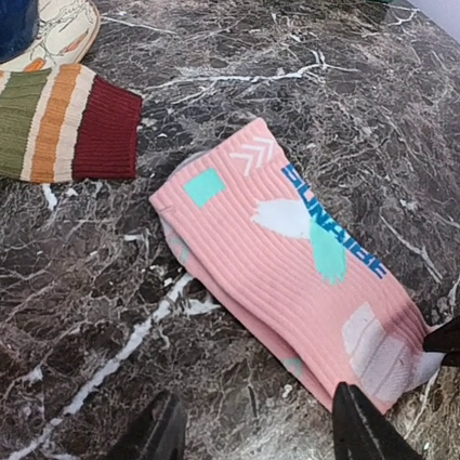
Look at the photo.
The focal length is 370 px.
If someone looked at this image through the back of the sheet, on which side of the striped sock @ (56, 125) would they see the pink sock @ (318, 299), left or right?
left
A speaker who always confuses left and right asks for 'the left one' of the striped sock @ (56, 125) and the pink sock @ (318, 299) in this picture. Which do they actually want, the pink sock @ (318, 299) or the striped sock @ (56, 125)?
the pink sock
